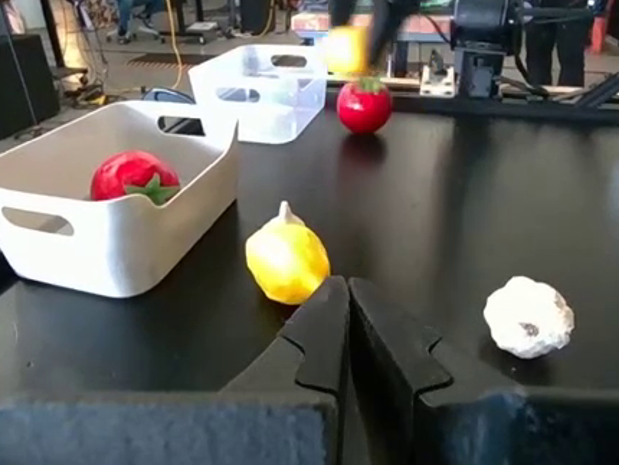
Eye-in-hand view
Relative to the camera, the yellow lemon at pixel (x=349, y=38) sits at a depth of 0.45m.
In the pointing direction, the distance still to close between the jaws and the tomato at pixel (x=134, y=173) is 0.26m.
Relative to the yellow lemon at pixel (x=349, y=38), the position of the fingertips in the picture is lower.
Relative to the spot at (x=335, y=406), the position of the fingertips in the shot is higher.
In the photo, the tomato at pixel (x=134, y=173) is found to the left of the gripper.
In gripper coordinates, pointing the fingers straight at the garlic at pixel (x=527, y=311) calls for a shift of 0.11m to the right and 0.08m down.
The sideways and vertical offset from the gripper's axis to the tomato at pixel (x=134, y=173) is 0.15m to the left and 0.03m down.
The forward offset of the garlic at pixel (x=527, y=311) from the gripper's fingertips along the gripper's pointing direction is 0.13m.
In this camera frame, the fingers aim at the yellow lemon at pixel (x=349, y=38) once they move up.
